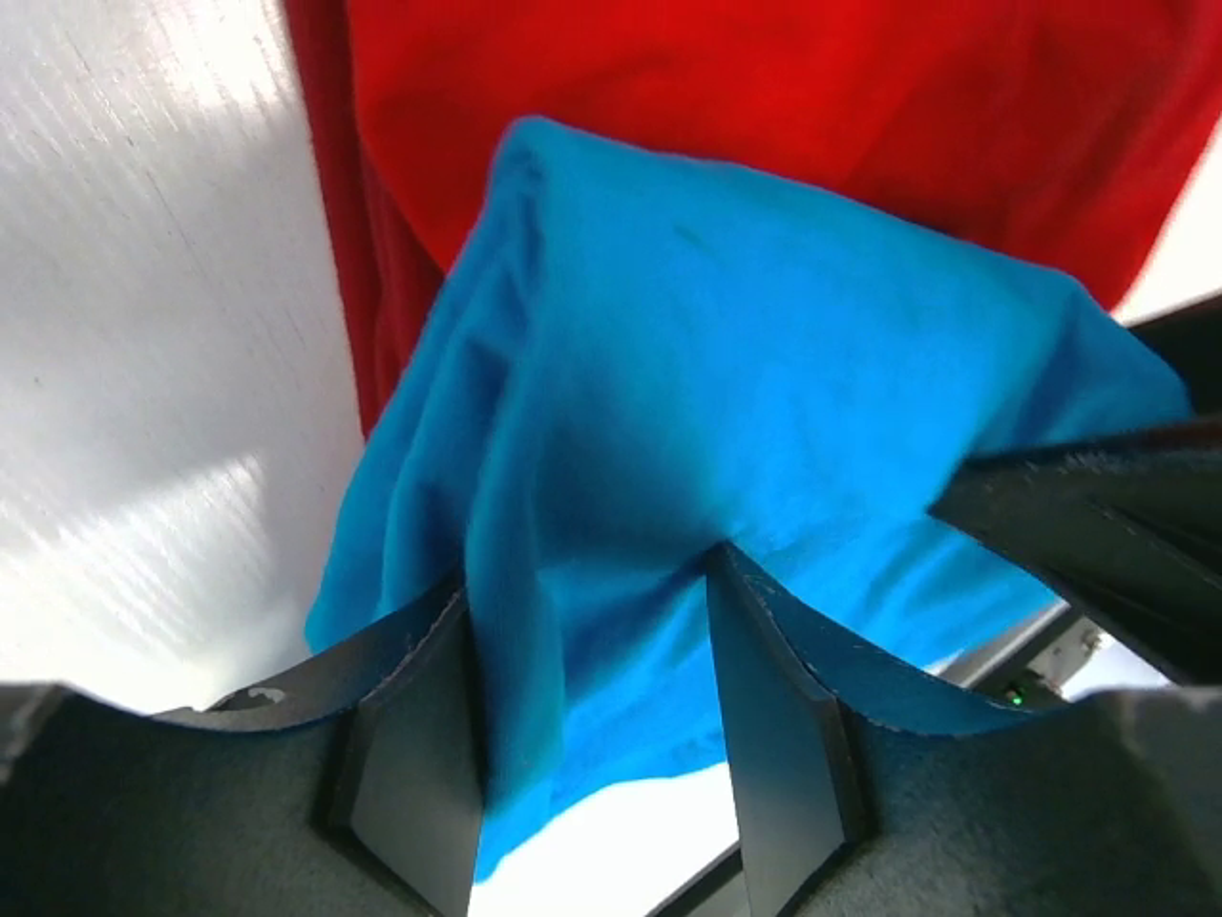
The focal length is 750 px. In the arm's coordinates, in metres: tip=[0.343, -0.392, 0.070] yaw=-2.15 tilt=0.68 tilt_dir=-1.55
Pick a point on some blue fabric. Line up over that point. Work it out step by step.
Blue fabric: at (680, 354)
Going straight down, the gripper lands at: (594, 560)
Error right in the image ≈ 0.006 m
Error up in the image ≈ 0.047 m
Image right, in the arm's axes = (cos(yaw), sin(yaw)) = (cos(-2.15), sin(-2.15)) = (-0.547, -0.837)
Image up, in the arm's axes = (-sin(yaw), cos(yaw)) = (0.837, -0.547)
Move = error right × image right + error up × image up = 0.006 × (-0.547, -0.837) + 0.047 × (0.837, -0.547) = (0.036, -0.031) m
Goal = tip + move = (0.343, -0.392) + (0.036, -0.031) = (0.379, -0.423) m
Length of the move = √(0.036² + (-0.031)²) = 0.048 m
Lined up before the move (within 0.02 m)? 0.048 ≥ 0.02, so no
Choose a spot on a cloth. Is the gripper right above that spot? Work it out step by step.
Cloth: at (1033, 128)
Going straight down, the gripper lands at: (594, 560)
Error right in the image ≈ 0.125 m
Error up in the image ≈ 0.074 m
Image right, in the arm's axes = (cos(yaw), sin(yaw)) = (cos(-2.15), sin(-2.15)) = (-0.547, -0.837)
Image up, in the arm's axes = (-sin(yaw), cos(yaw)) = (0.837, -0.547)
Move = error right × image right + error up × image up = 0.125 × (-0.547, -0.837) + 0.074 × (0.837, -0.547) = (-0.006, -0.145) m
Goal = tip + move = (0.343, -0.392) + (-0.006, -0.145) = (0.337, -0.537) m
Length of the move = √((-0.006)² + (-0.145)²) = 0.145 m
Lined up (within 0.02 m)? 0.145 ≥ 0.02, so no
